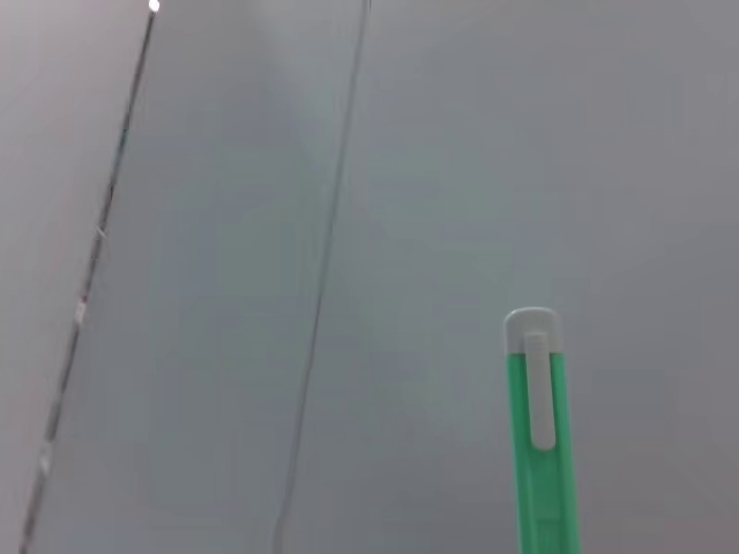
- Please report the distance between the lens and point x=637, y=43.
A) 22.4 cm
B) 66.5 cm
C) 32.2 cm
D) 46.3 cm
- D) 46.3 cm
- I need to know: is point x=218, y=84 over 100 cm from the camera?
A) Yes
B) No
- B) No
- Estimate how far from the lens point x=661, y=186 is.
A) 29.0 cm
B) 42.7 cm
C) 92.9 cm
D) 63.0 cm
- B) 42.7 cm
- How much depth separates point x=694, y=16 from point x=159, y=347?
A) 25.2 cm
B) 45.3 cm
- A) 25.2 cm
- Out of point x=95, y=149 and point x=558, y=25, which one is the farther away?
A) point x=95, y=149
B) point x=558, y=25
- A) point x=95, y=149
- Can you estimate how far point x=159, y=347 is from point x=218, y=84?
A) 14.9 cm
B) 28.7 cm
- B) 28.7 cm
